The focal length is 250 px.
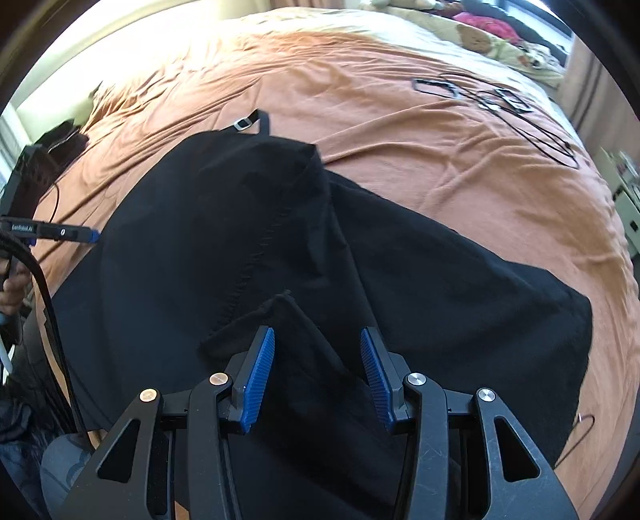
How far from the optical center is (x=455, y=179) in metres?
0.220

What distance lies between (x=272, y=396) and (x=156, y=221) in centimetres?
18.5

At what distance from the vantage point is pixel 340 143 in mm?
263

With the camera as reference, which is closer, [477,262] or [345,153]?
[477,262]

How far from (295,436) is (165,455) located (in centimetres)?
8.3

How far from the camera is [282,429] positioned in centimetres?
12.0

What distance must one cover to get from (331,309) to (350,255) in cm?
3.7

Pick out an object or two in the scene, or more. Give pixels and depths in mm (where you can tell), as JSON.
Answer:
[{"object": "pants", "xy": [239, 239], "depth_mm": 178}, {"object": "teddy bear", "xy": [475, 36]}, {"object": "metal buckle", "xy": [244, 124], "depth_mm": 309}, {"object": "thin wire", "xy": [583, 437]}, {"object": "orange-brown blanket", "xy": [400, 132], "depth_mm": 261}]

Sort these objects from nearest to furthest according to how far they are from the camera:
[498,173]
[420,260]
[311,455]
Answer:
[311,455], [420,260], [498,173]

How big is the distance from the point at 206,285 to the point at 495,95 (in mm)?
590

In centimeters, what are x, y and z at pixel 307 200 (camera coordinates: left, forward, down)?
(0.7, 17.6, -5.0)

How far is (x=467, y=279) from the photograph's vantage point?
0.472 ft

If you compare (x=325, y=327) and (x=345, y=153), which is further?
(x=345, y=153)

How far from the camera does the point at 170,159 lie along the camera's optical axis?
245mm

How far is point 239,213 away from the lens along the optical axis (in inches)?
7.25

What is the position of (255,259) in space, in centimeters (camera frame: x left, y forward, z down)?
(4.2, 17.0, -0.8)

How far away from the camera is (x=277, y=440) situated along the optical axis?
11.8 cm

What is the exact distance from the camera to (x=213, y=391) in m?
0.069
